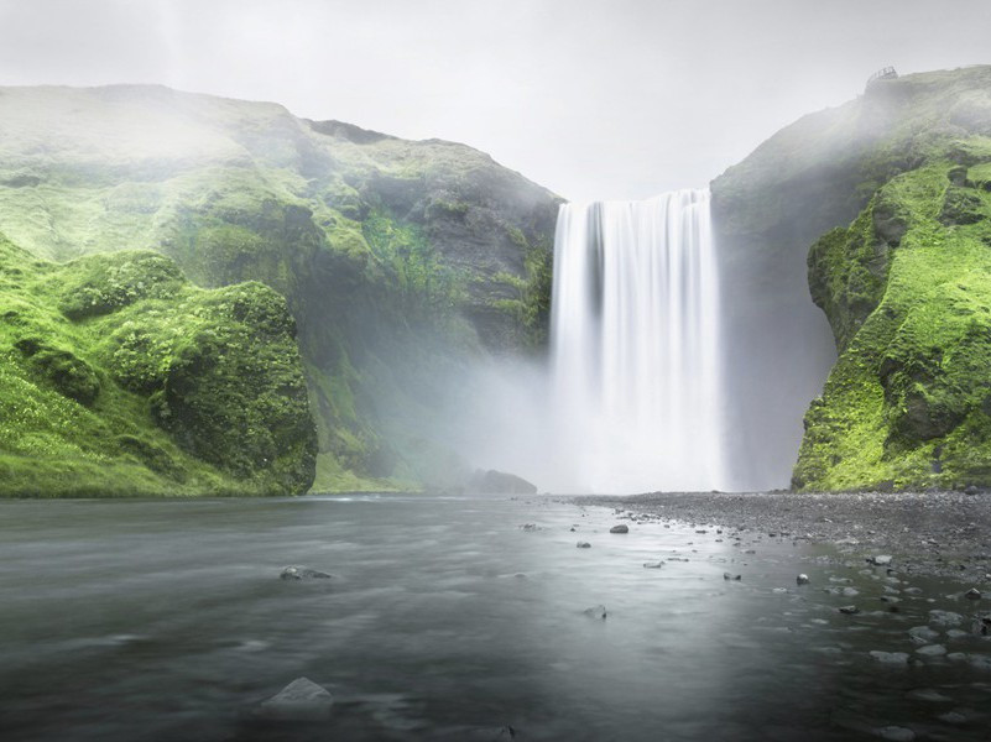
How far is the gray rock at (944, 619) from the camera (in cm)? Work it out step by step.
Edge pixels: (929, 615), (962, 621)
True span ≈ 34.9 cm
Span in pixels = √((962 - 929)² + (621 - 615)²) = 34 px
Focal length ≈ 690 px
Distance = focal length × true span / span in pixels = 690 × 34.9 / 34 = 708.3 cm
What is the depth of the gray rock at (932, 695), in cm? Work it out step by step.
Edge pixels: (907, 692), (953, 700)
True span ≈ 32.2 cm
Span in pixels = √((953 - 907)² + (700 - 692)²) = 47 px
Distance = focal length × true span / span in pixels = 690 × 32.2 / 47 = 472.7 cm
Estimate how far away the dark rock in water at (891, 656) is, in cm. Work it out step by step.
Edge pixels: (869, 656), (908, 659)
True span ≈ 32.4 cm
Span in pixels = √((908 - 869)² + (659 - 656)²) = 39 px
Distance = focal length × true span / span in pixels = 690 × 32.4 / 39 = 573.2 cm
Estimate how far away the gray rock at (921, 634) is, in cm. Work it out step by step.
Edge pixels: (909, 635), (938, 633)
True span ≈ 28.0 cm
Span in pixels = √((938 - 909)² + (635 - 633)²) = 29 px
Distance = focal length × true span / span in pixels = 690 × 28.0 / 29 = 666.2 cm
